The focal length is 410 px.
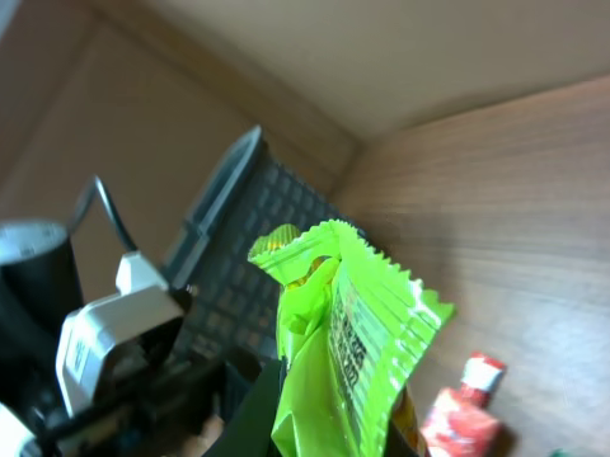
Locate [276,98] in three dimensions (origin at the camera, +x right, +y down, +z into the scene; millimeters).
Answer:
(-65, -302, 955)

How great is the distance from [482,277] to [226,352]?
13.11 inches

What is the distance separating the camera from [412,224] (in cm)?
65.2

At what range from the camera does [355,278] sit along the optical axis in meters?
0.091

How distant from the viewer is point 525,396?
0.359 metres

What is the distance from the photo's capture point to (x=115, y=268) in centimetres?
90.5

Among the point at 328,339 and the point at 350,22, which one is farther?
the point at 350,22

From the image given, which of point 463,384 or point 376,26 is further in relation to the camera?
point 376,26

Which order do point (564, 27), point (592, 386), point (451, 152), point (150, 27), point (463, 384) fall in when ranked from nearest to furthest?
point (592, 386), point (463, 384), point (564, 27), point (451, 152), point (150, 27)

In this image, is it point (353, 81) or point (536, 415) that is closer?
point (536, 415)

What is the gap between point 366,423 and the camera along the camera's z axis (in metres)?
0.063

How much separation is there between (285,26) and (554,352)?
664 mm

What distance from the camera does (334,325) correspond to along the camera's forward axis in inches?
3.67

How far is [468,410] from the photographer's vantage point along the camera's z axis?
359 mm

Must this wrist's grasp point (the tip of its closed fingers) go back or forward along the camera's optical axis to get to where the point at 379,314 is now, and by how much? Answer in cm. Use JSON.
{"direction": "back", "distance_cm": 1.8}

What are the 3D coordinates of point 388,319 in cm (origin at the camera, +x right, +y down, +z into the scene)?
(1.5, 1.6, 7.3)

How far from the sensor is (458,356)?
0.444m

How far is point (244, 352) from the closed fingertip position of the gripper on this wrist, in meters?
0.179

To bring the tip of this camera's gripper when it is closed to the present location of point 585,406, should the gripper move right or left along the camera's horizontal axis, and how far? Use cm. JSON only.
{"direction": "right", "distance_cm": 21.7}

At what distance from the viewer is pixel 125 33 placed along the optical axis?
2.819 feet

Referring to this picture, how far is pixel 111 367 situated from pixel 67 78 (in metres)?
0.848

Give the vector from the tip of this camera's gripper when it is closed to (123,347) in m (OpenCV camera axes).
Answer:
(-0.081, 0.017, 0.085)

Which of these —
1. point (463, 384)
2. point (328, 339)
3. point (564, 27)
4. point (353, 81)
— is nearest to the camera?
point (328, 339)

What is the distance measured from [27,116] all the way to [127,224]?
0.284 meters

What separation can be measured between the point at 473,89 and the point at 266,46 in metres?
0.433

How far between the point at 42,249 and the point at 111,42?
2.566 ft

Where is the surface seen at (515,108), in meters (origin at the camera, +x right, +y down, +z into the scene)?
(0.301, -0.172, 0.578)
